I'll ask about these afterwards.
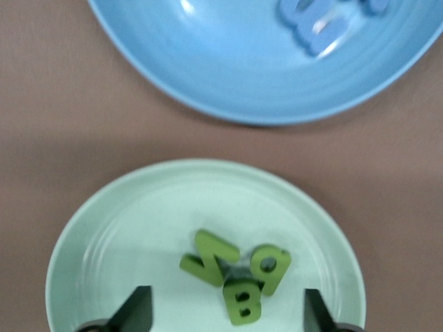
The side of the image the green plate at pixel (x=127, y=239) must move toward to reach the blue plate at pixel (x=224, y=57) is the right.
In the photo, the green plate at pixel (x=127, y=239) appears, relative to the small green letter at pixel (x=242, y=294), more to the left.
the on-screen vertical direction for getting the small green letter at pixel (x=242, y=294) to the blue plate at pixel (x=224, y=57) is up
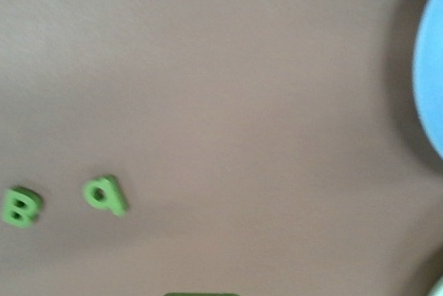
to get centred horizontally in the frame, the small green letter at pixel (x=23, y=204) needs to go right.
